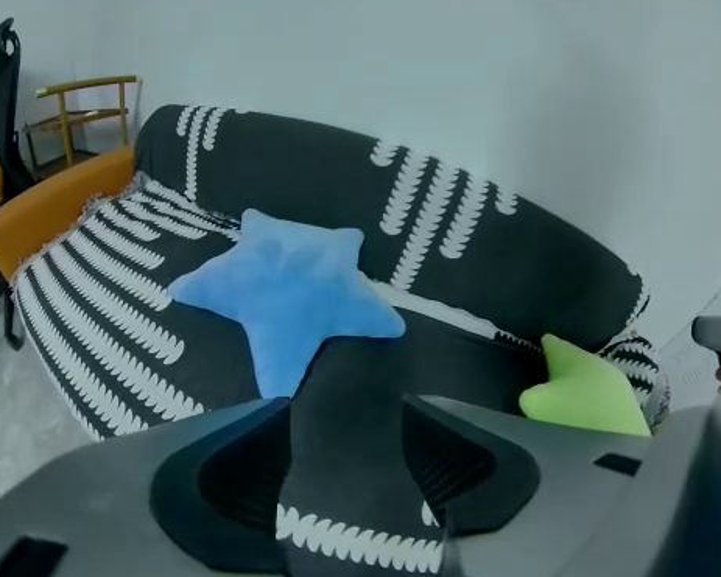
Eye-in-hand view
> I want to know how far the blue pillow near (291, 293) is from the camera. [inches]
Roughly 11.4in
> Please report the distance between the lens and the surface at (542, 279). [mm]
Roughly 424mm
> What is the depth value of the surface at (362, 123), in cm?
Roughly 43.4cm
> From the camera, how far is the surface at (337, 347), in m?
Roughly 0.371m
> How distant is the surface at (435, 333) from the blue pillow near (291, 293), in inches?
Roughly 11.5in
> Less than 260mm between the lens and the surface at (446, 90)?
No
